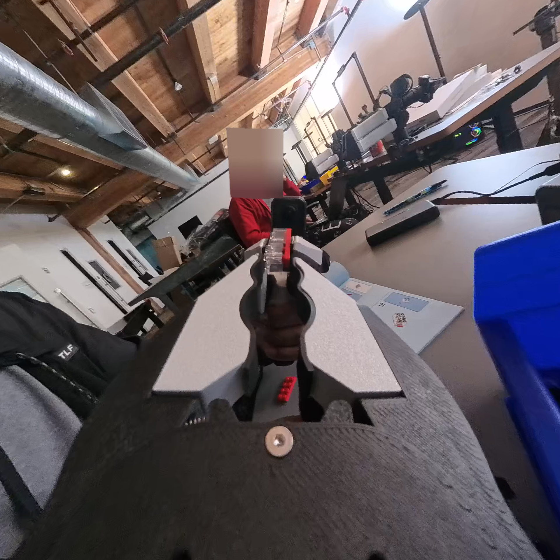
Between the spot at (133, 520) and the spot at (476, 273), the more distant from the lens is the spot at (476, 273).
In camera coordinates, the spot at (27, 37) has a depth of 219.5 cm.
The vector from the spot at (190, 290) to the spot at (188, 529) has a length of 265.8 cm.
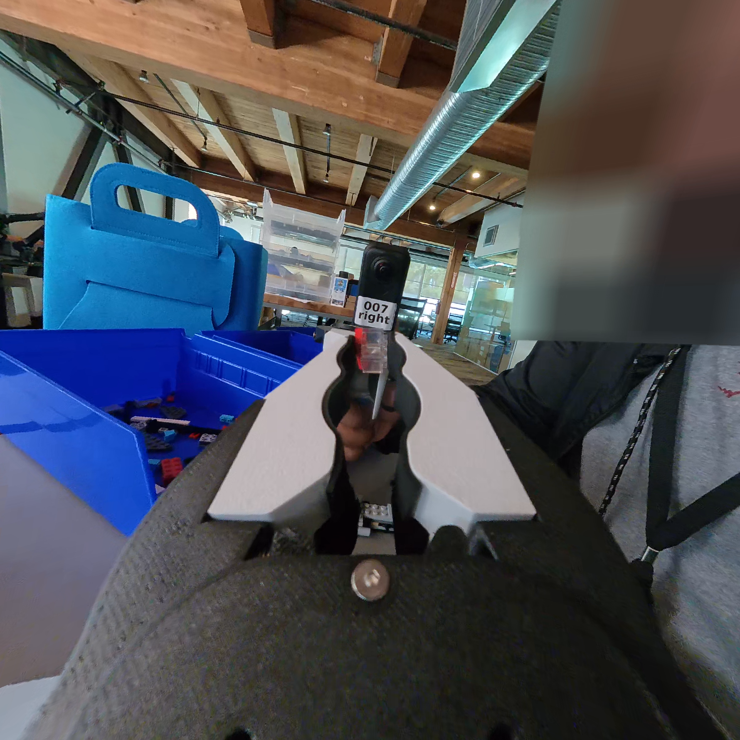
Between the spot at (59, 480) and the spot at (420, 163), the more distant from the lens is the spot at (420, 163).
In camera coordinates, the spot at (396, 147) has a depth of 480.0 cm.
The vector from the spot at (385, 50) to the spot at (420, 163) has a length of 95.1 cm.
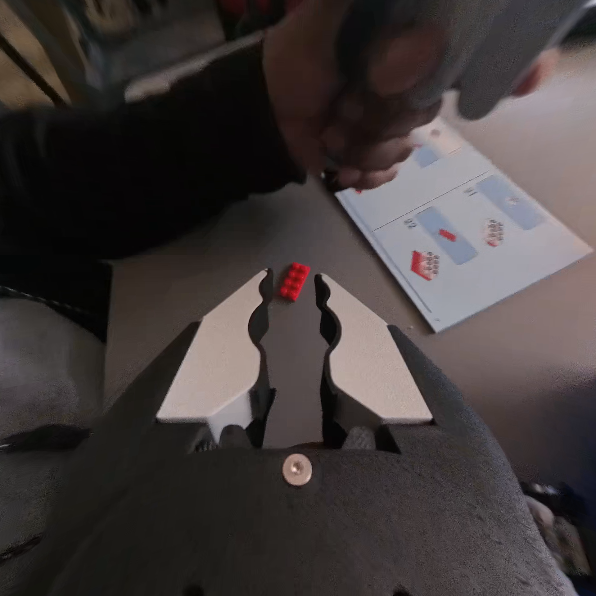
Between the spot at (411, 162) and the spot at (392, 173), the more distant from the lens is the spot at (411, 162).
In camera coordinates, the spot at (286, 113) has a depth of 16.1 cm.
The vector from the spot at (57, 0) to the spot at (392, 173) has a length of 272.9 cm.
